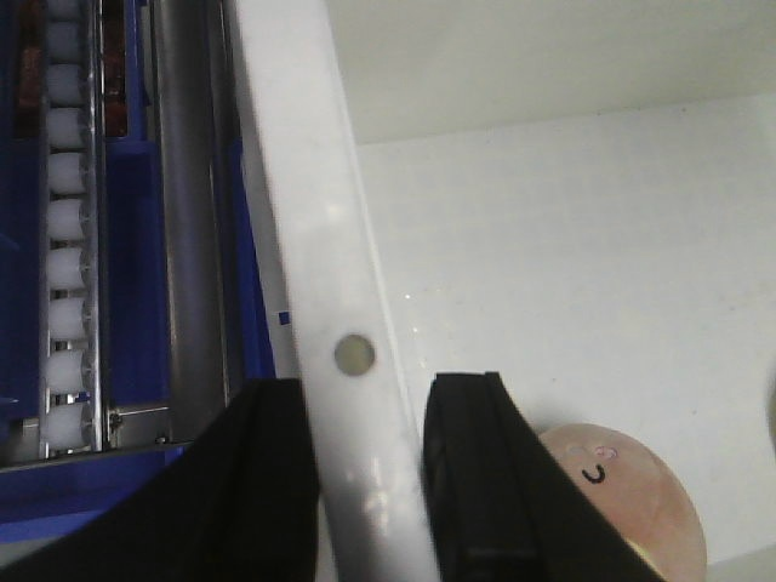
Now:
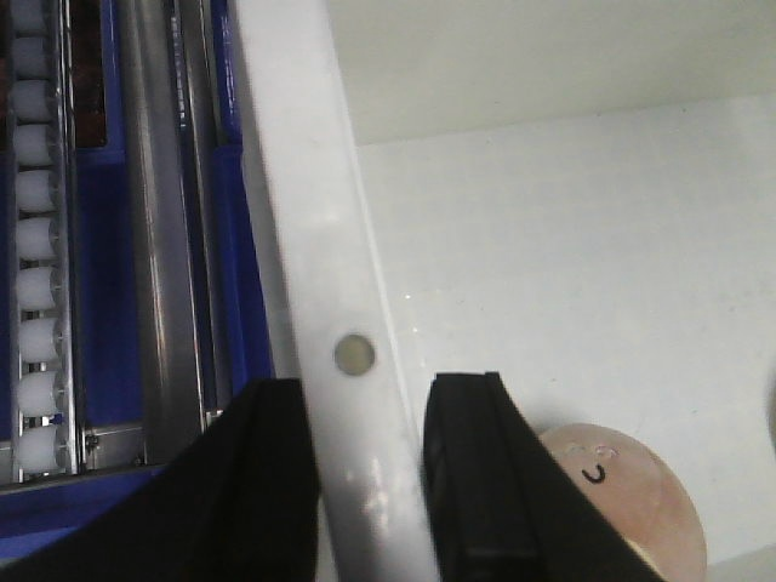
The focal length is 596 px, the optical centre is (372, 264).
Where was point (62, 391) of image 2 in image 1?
[89, 369]
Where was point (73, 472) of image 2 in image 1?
[98, 449]
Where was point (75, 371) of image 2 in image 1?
[102, 351]
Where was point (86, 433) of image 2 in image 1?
[111, 412]
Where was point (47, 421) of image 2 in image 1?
[72, 399]
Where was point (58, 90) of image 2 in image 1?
[91, 75]
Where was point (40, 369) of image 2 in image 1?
[67, 347]
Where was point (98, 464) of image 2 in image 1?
[122, 443]
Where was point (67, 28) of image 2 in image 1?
[99, 14]
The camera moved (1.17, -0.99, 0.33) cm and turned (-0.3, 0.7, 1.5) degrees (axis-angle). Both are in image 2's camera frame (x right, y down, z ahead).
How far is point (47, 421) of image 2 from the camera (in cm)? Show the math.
Same point in image 1: (72, 399)
Lens distortion: small
Without the rotation = (72, 399) rotated by (0.3, -0.7, -1.5) degrees = (67, 404)
Disparity in x = 67 - 47 = 20 px
Pixels from centre = 67 - 372 = -305 px
Depth = (focal length × move right - pixels from centre × move ahead) / disparity = (596 × 1.17 - (-305) × 0.33) / 20 = (697.32 - (-100.65)) / 20 = 797.97 / 20 = 39.9 cm
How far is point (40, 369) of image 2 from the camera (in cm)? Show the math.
Same point in image 1: (67, 347)
Lens distortion: small
Without the rotation = (67, 347) rotated by (0.3, -0.7, -1.5) degrees = (60, 352)
Disparity in x = 60 - 40 = 20 px
Pixels from centre = 60 - 372 = -312 px
Depth = (focal length × move right - pixels from centre × move ahead) / disparity = (596 × 1.17 - (-312) × 0.33) / 20 = (697.32 - (-102.96)) / 20 = 800.28 / 20 = 40.0 cm
